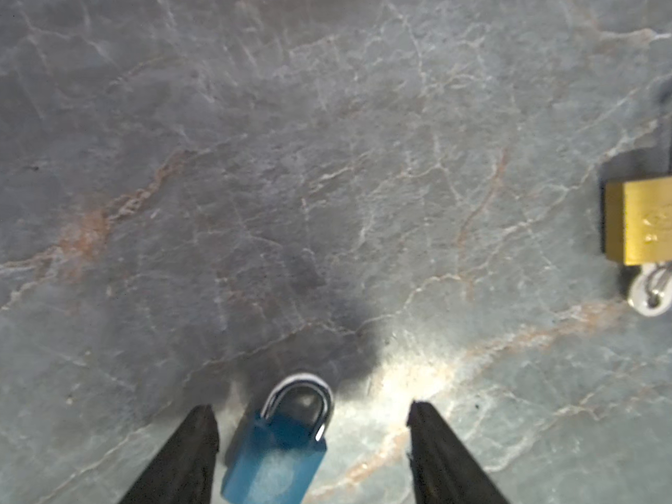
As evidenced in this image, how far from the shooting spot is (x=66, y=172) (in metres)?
0.090

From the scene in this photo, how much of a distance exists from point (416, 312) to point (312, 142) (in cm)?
6.0

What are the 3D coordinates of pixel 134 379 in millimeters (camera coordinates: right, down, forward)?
(-61, 36, 105)

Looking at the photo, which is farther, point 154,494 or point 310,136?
point 310,136

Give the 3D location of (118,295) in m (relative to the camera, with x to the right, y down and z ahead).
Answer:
(-0.064, 0.012, 0.099)

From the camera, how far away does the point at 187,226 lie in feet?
0.324

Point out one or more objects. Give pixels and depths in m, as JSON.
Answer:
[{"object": "blue lock", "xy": [270, 465], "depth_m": 0.107}]

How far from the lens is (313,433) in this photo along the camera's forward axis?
11.3 cm

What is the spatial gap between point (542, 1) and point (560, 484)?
0.504 ft

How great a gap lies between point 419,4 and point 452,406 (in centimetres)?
11.9

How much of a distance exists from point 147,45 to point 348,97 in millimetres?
57

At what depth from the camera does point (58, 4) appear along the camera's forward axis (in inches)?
3.22

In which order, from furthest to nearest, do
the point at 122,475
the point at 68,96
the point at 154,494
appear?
the point at 122,475, the point at 68,96, the point at 154,494

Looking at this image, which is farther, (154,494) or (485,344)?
(485,344)

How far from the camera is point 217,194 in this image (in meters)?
0.099

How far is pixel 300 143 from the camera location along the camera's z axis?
100 mm

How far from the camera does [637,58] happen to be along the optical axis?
114 millimetres

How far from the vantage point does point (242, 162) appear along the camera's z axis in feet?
0.322
